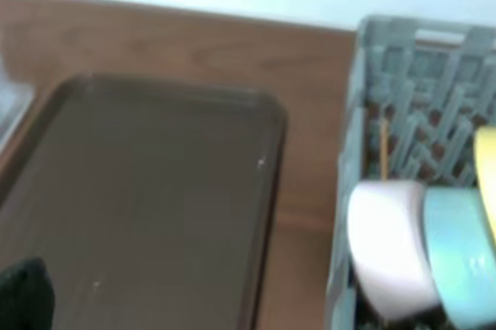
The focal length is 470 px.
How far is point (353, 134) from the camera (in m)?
0.45
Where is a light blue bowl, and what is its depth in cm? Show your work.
Location: (470, 278)
Edge pixels: (441, 188), (484, 324)
Apparent size = sqrt((484 - 441)^2 + (324 - 188)^2) = 143 px
Real size: about 10.6 cm
Depth = focal length * real size / apparent size = 470 * 10.6 / 143 = 34.8 cm
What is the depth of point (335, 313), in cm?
36.6
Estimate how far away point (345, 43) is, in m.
0.69
